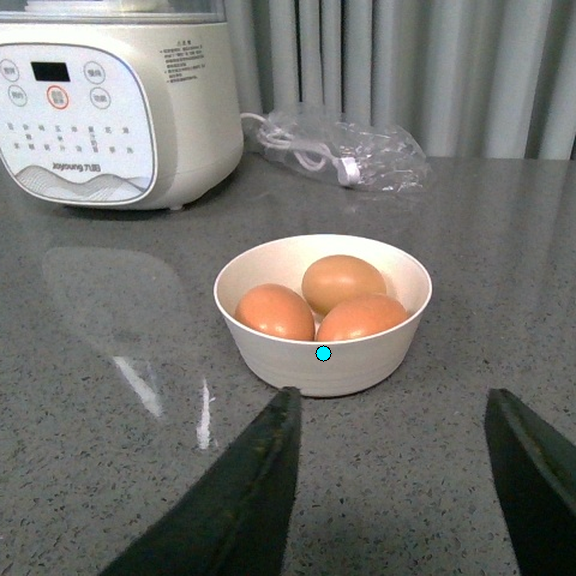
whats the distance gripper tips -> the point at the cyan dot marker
4.7 inches.

